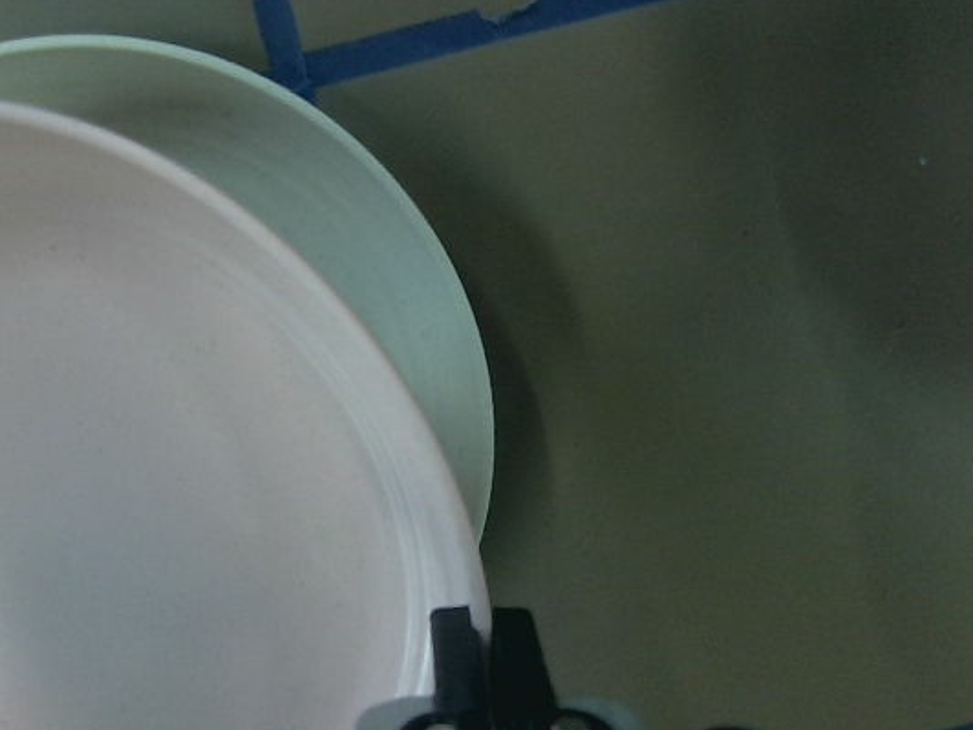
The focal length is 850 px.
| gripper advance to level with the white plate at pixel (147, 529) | 2.4 cm |
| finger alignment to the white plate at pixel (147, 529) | left 7.0 cm, up 1.8 cm |
